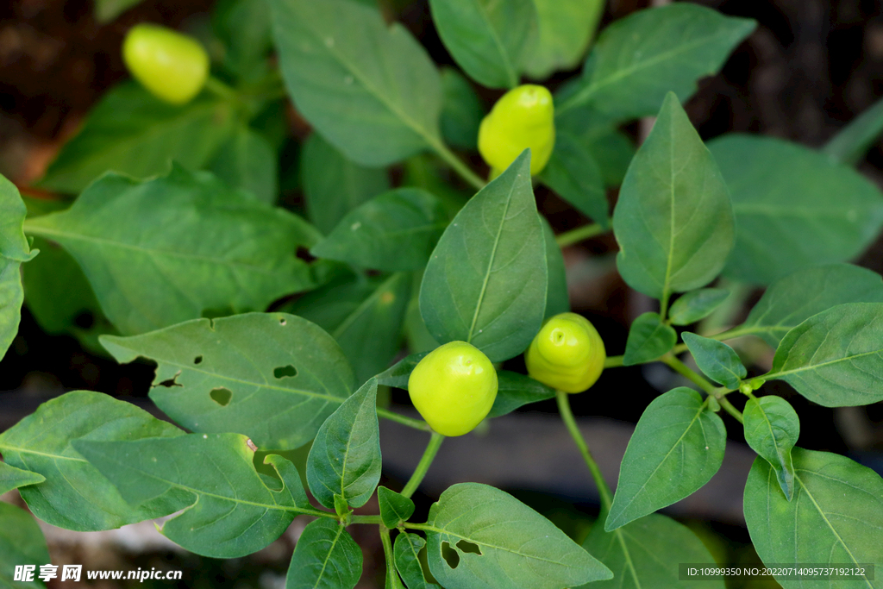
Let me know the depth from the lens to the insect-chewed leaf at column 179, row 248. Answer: ~21.7 cm
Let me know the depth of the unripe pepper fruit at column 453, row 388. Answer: ~16.2 cm
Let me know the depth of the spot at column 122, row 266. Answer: ~21.9 cm
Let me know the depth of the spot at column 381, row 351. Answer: ~24.0 cm
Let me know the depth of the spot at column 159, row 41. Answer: ~25.0 cm
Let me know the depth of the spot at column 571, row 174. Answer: ~21.6 cm
